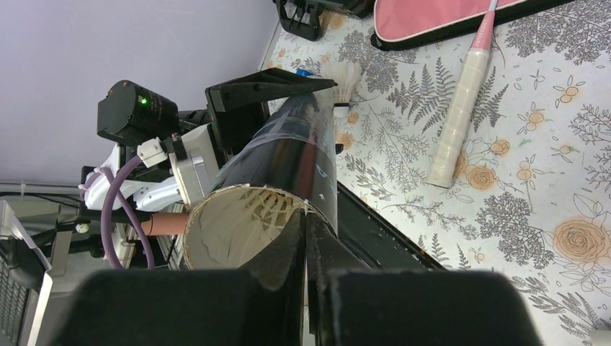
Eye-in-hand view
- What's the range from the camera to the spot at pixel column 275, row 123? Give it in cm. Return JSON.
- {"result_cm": 21.6}
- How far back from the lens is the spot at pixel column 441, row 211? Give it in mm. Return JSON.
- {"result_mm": 390}
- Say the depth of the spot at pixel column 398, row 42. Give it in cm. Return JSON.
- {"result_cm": 43.4}
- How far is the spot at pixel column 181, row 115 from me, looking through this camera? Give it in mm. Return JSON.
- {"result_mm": 354}
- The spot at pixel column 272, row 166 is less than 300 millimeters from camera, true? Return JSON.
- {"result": true}
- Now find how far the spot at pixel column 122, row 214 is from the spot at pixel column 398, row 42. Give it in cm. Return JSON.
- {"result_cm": 53.5}
